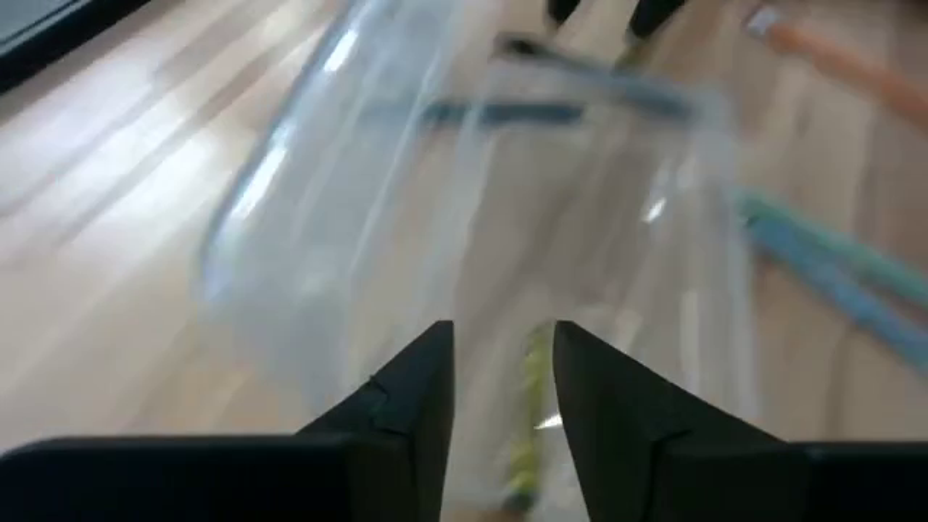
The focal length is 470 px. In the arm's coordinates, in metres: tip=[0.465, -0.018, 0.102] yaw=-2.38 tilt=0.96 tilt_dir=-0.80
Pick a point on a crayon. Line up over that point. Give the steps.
Crayon: pixel (529, 413)
Spot straight below the gripper: (495, 448)
Error right in the image ≈ 0.015 m
Error up in the image ≈ 0.013 m
Image right, in the arm's axes = (cos(yaw), sin(yaw)) = (cos(-2.38), sin(-2.38)) = (-0.724, -0.690)
Image up, in the arm's axes = (-sin(yaw), cos(yaw)) = (0.690, -0.724)
Move = error right * image right + error up * image up = 0.015 * (-0.724, -0.690) + 0.013 * (0.690, -0.724) = (-0.002, -0.020) m
Target = tip + move = (0.465, -0.018) + (-0.002, -0.020) = (0.463, -0.038) m
Distance to move = sqrt((-0.002)^2 + (-0.020)^2) = 0.02010 m
Lined up to begin with (within 0.02 m)? 0.02010 >= 0.02, so no
